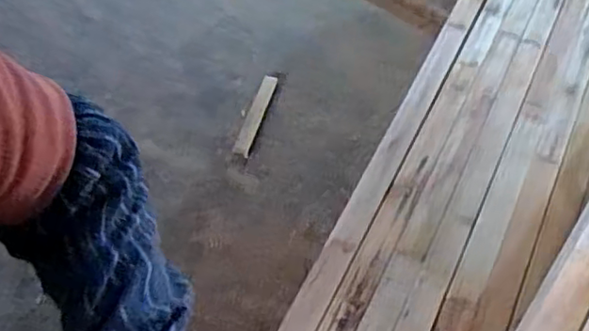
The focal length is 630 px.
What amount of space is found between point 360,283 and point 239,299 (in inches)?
28.22

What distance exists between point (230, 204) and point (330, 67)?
522 mm

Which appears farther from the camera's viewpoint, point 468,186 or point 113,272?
point 468,186

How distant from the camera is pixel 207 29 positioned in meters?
1.888

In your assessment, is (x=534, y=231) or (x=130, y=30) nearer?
(x=534, y=231)

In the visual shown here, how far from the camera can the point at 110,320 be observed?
395 mm

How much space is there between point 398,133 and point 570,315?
1.280 feet

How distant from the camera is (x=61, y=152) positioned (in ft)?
1.214

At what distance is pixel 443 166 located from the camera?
892mm

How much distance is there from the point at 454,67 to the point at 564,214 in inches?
11.60

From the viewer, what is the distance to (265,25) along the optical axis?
6.197 ft

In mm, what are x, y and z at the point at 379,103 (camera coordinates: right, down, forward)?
(238, -172, 1750)

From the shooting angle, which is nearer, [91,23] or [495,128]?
[495,128]

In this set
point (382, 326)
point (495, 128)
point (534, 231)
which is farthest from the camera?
point (495, 128)

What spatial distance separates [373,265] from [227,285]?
2.416ft

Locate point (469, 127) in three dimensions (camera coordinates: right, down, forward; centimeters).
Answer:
(26.4, -5.7, 93.9)

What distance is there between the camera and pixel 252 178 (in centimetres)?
160.5

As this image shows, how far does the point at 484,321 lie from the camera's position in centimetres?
76.8

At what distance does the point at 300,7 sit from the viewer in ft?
6.322

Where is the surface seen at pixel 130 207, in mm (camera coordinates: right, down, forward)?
(-108, 28, 412)

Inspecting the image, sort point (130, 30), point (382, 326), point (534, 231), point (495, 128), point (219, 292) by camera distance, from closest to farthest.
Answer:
1. point (382, 326)
2. point (534, 231)
3. point (495, 128)
4. point (219, 292)
5. point (130, 30)

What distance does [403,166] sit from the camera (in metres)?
0.887

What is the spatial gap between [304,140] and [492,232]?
0.893 metres
